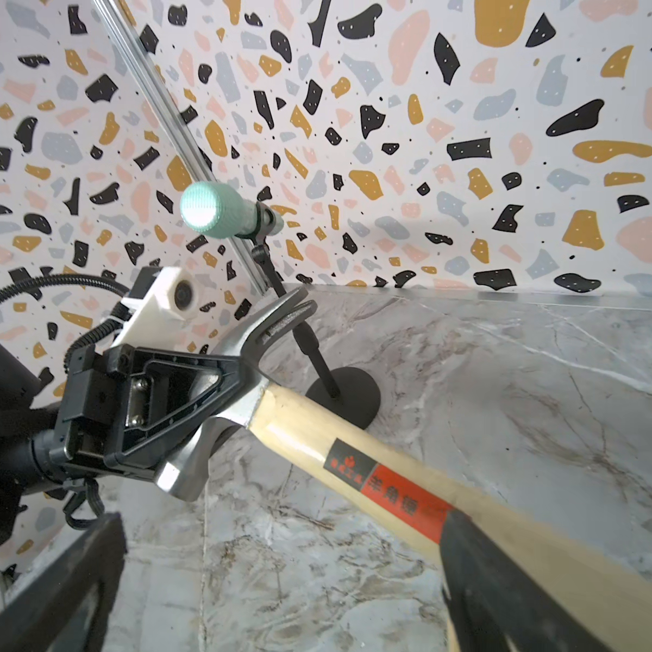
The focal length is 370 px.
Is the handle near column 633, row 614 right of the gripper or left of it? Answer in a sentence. The handle near column 633, row 614 lies to the gripper's right.
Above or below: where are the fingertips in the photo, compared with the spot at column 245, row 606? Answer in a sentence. The fingertips appear above the spot at column 245, row 606 in the photo.
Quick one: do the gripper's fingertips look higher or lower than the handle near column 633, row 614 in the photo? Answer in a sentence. In the photo, the gripper's fingertips appear higher than the handle near column 633, row 614.
